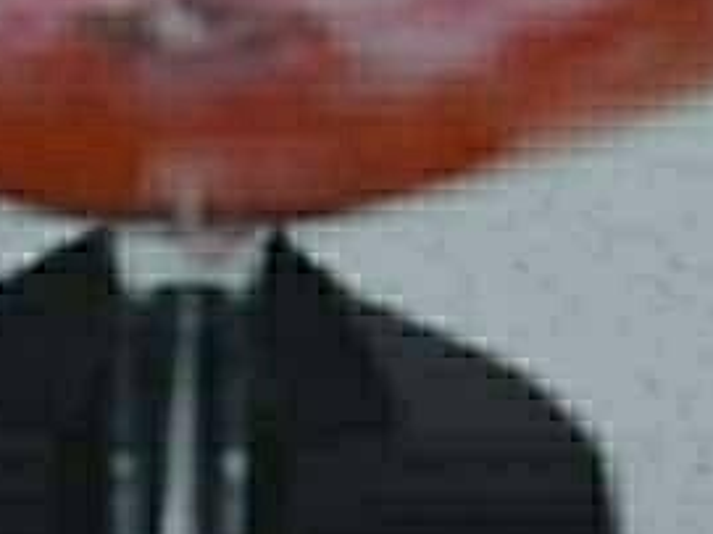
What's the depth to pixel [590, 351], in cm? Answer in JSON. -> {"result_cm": 24.2}
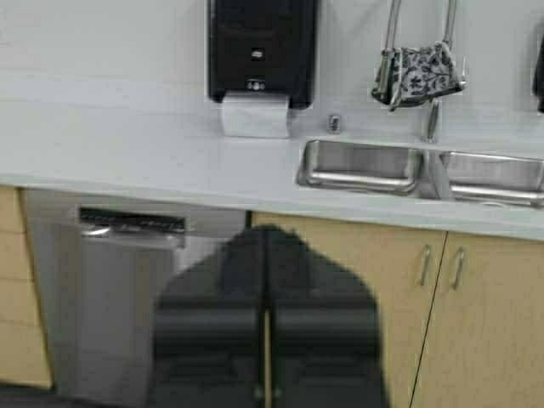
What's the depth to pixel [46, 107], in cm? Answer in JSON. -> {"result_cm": 176.5}
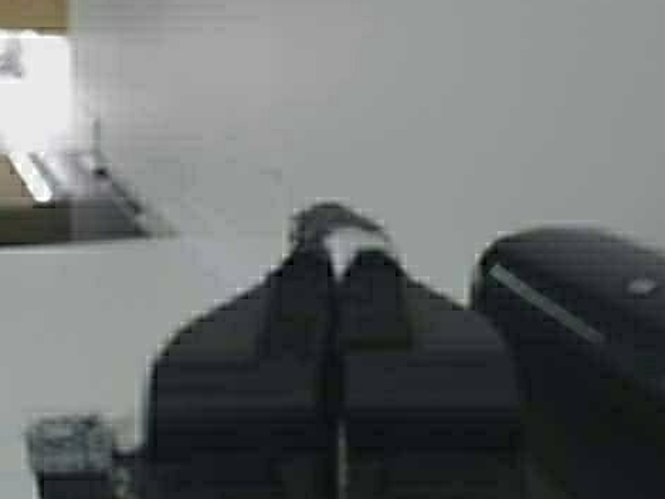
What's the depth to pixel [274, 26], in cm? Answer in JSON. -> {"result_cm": 124.7}
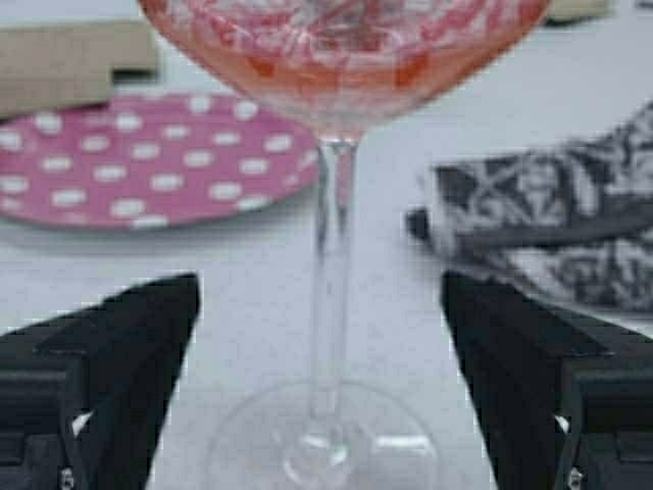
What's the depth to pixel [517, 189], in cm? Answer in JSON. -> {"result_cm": 30.6}
